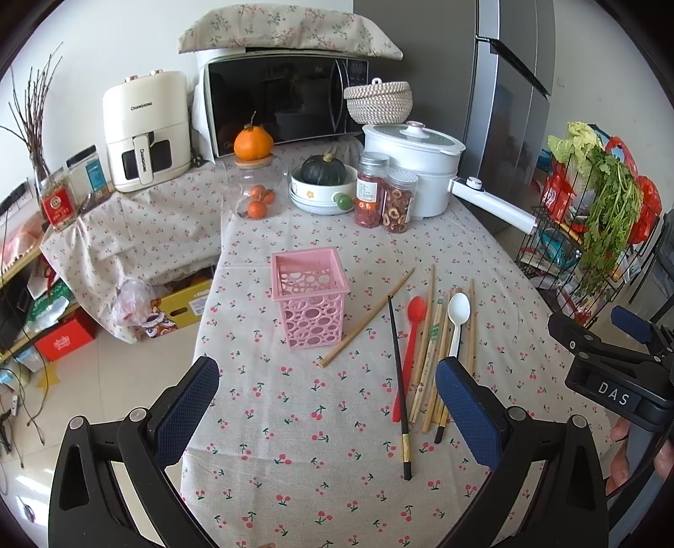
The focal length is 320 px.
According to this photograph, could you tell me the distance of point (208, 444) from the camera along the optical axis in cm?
22.0

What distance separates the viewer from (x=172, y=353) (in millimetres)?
634

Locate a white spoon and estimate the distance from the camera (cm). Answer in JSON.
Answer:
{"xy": [457, 316], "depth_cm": 34.2}

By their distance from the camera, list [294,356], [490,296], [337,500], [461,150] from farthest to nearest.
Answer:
[461,150]
[490,296]
[294,356]
[337,500]

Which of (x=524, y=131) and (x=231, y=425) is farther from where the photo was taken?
(x=524, y=131)

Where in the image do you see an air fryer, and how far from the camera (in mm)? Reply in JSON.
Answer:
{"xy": [145, 131], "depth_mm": 404}

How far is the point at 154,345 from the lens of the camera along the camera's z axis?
645 millimetres

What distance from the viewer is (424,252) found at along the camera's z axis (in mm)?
470

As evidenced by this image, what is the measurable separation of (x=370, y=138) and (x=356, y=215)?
172 millimetres

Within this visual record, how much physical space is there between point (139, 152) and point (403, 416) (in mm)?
666

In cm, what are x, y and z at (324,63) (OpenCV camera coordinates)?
(-1.1, -57.2, 48.6)

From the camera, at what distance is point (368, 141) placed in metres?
0.492

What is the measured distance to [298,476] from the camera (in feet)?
0.671

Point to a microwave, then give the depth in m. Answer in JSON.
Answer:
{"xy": [278, 101], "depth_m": 0.514}

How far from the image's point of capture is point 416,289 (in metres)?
0.400

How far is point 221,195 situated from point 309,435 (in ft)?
2.031

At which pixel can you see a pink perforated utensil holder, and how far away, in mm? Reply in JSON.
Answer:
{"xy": [310, 297], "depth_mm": 252}

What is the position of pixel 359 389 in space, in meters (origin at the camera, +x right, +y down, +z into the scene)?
(0.035, 0.121, 0.281)

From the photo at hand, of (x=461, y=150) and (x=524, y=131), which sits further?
(x=524, y=131)

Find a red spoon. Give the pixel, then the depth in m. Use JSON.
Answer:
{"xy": [411, 337], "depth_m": 0.327}

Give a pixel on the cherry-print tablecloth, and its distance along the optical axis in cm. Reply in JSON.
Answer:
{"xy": [295, 422], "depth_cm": 25.1}

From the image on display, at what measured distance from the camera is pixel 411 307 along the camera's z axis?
364 millimetres

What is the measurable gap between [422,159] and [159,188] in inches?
23.84
